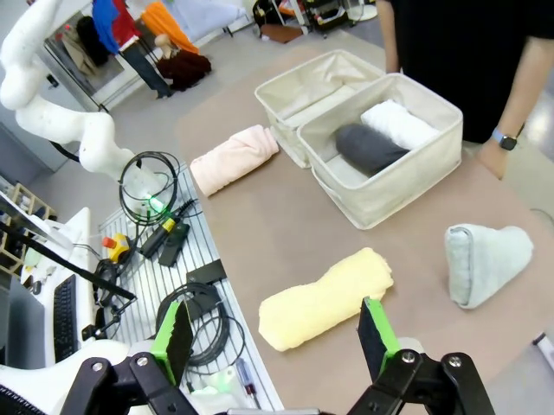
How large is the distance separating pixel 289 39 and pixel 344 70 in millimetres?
2651

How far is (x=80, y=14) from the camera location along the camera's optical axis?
2.856 m

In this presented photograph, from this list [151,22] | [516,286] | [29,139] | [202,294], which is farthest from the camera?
[29,139]

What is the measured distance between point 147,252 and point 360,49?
96.60 inches

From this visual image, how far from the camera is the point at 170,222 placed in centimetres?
100.3

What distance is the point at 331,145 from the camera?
702 millimetres

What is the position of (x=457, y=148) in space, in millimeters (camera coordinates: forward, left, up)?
(546, -357, 132)

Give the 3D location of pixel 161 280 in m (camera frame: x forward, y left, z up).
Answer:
(0.926, 0.365, -0.208)

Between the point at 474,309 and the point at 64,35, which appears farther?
the point at 64,35

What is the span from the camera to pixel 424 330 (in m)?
0.464

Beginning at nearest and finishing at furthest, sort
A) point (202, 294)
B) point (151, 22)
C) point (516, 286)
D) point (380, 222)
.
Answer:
point (516, 286), point (380, 222), point (202, 294), point (151, 22)

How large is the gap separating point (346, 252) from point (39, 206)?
3933mm

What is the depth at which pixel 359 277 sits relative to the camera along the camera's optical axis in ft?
1.616

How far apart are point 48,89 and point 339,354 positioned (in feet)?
15.188

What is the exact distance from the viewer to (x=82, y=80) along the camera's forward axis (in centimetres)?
351.1

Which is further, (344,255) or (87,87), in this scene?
(87,87)

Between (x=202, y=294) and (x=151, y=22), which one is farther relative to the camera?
(x=151, y=22)

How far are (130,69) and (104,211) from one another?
2.319 meters

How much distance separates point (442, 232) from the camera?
54.1cm

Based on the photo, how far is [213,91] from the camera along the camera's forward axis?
2.973 m

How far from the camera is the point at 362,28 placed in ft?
8.868

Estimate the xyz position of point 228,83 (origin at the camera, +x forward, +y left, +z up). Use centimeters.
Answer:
(294.0, 49.7, 131.3)

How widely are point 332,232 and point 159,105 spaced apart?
3311mm
